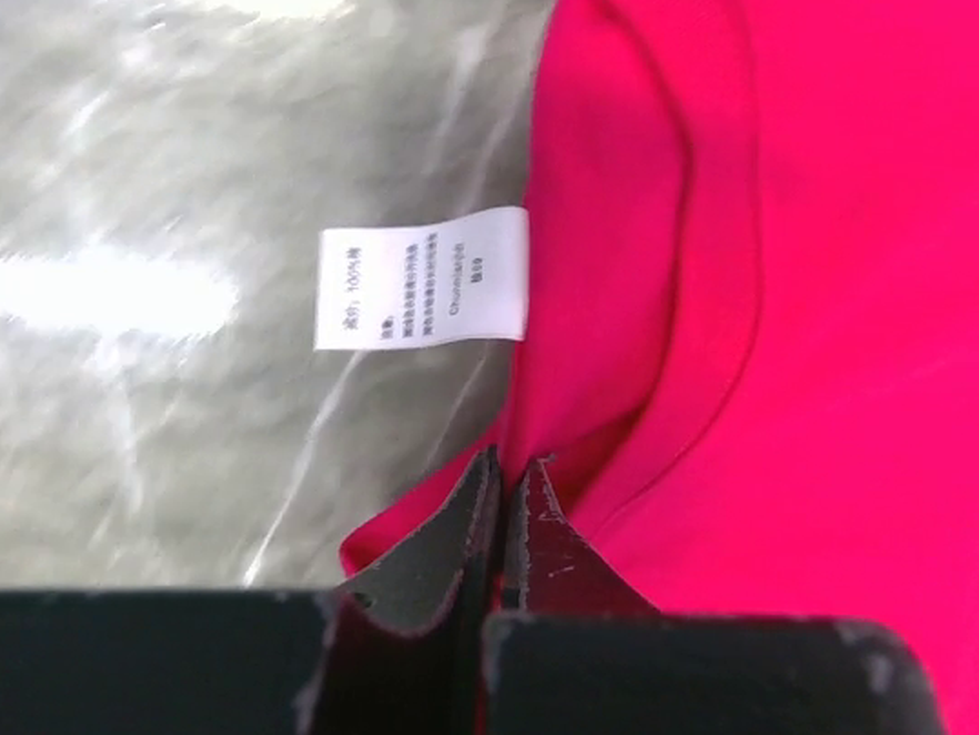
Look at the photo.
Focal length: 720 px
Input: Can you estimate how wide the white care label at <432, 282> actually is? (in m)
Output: 0.028 metres
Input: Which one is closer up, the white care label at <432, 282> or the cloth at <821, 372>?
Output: the white care label
